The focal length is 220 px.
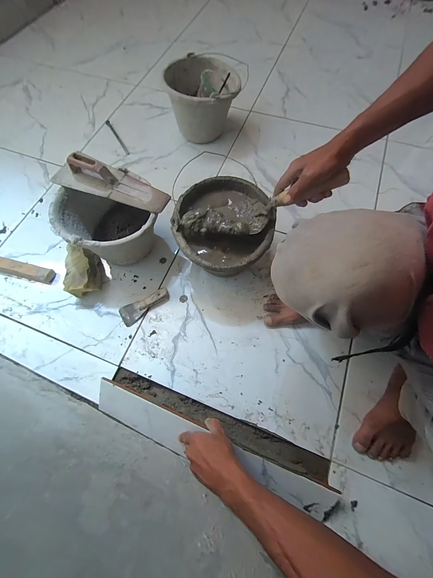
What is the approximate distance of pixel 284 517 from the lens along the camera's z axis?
10.60 inches

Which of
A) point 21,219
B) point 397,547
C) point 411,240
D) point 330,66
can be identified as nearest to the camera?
point 411,240

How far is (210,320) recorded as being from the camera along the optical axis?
0.572 meters

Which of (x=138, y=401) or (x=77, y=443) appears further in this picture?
(x=138, y=401)

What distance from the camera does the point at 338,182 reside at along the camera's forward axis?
39.9 cm

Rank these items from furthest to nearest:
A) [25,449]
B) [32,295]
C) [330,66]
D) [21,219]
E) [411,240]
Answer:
[330,66], [21,219], [32,295], [25,449], [411,240]

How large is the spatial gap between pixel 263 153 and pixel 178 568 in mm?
957

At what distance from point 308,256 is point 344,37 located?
1.559 meters

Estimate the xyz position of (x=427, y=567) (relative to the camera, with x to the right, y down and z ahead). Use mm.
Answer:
(375, 494, 398)

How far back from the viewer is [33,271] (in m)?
0.604

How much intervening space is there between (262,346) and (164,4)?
185.6 cm

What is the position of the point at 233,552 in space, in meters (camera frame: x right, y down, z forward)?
(0.020, 0.302, 0.257)

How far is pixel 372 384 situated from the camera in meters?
0.505

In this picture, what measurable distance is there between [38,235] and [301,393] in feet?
2.822

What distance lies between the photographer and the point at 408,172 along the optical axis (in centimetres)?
71.6

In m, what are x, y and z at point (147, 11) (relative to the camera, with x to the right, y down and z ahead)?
(-0.369, -1.485, 1.201)

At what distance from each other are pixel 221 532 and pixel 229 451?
91 mm

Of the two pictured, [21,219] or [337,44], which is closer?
[21,219]

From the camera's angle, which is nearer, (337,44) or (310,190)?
(310,190)

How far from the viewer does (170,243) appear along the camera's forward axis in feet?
2.154

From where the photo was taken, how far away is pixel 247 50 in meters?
1.024

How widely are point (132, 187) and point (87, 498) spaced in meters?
0.544

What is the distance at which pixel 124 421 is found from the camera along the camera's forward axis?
495 millimetres
